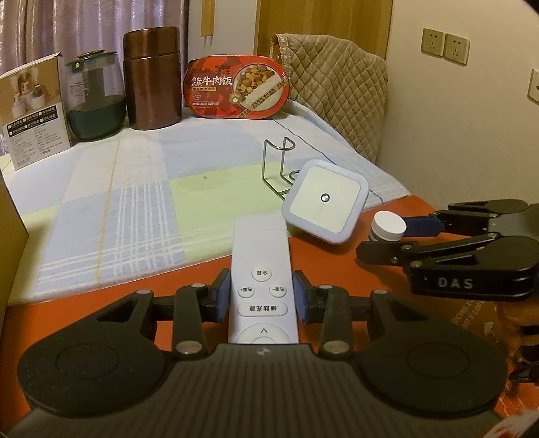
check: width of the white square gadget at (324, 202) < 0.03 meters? nope
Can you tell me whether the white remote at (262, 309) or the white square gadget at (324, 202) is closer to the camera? white remote
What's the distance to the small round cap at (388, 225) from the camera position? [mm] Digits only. 191
